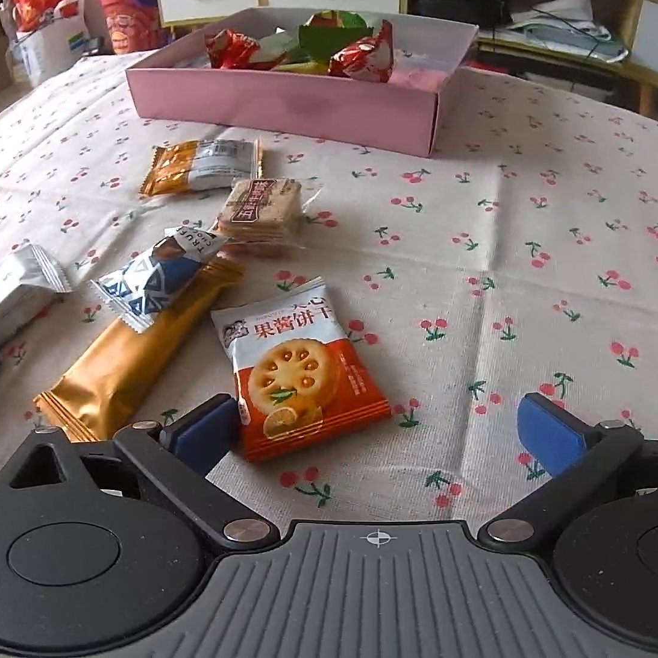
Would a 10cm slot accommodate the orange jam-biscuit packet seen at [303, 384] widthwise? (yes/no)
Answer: Yes
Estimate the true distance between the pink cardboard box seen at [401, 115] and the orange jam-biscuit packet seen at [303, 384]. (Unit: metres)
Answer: About 0.177m
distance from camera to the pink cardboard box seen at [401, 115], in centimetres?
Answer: About 25.4cm
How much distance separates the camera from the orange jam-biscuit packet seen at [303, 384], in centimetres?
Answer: About 14.8cm
